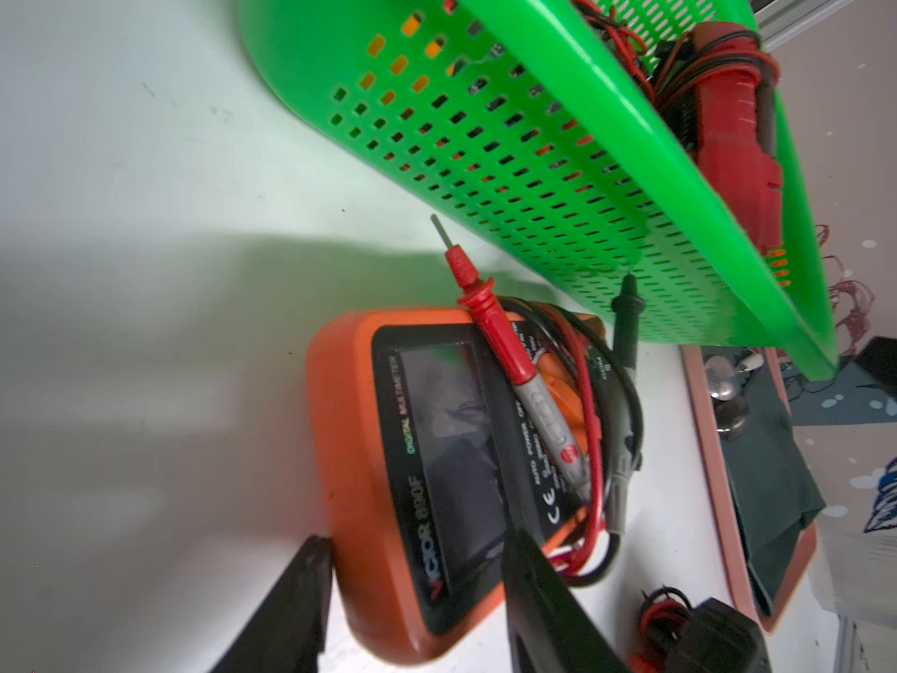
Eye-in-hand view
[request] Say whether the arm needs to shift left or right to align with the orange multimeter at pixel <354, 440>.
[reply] Left
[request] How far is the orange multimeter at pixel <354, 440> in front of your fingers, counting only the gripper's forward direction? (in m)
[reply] 0.005 meters
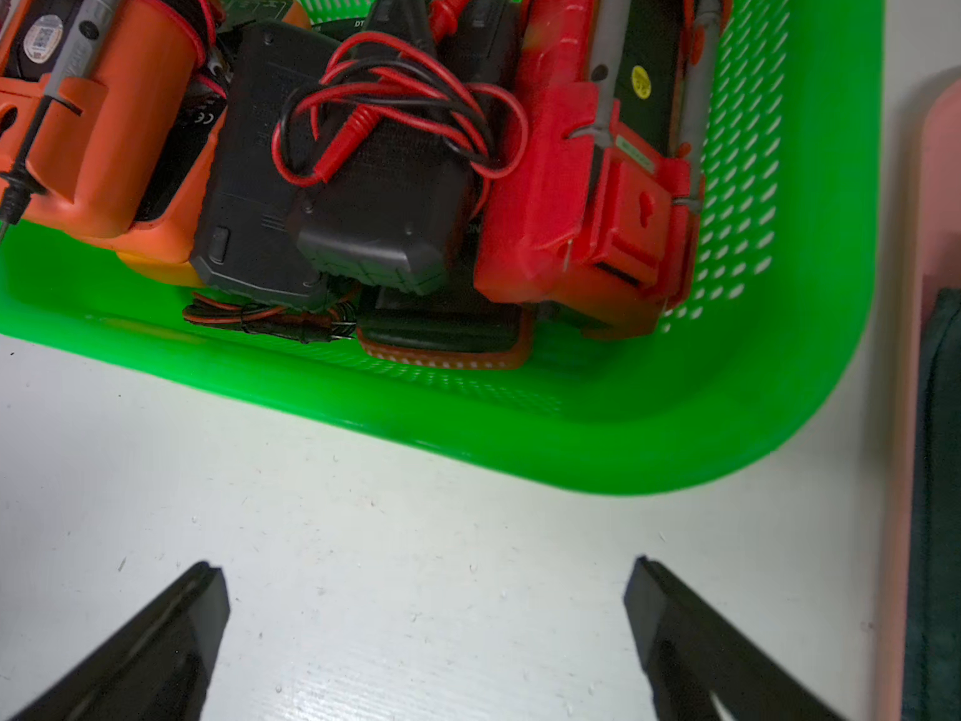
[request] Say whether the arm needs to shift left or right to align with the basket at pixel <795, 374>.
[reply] Right
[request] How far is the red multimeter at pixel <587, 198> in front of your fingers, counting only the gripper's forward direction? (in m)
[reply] 0.082 meters
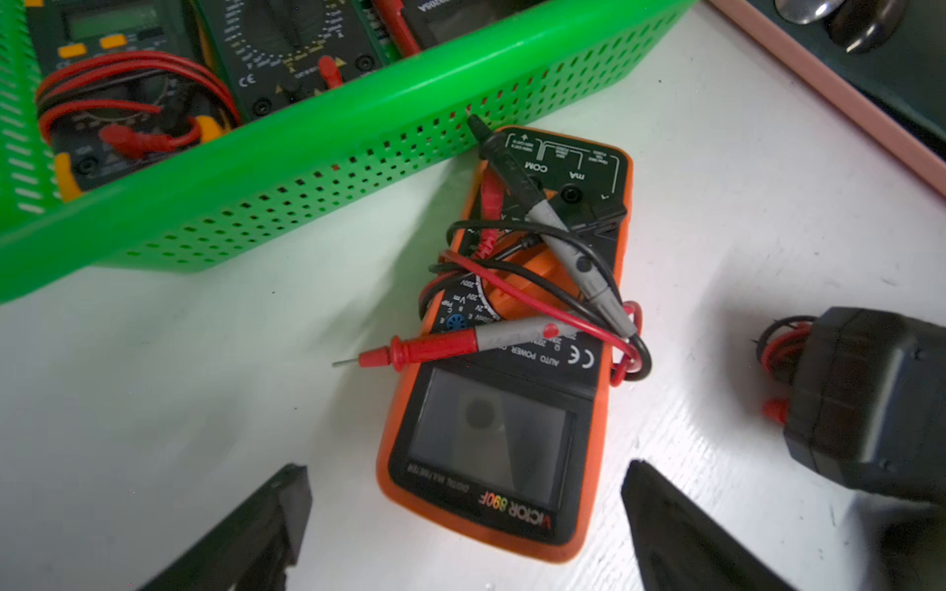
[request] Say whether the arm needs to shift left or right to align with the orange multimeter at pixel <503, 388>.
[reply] Right
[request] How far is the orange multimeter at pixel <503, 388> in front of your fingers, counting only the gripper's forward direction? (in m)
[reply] 0.036 meters
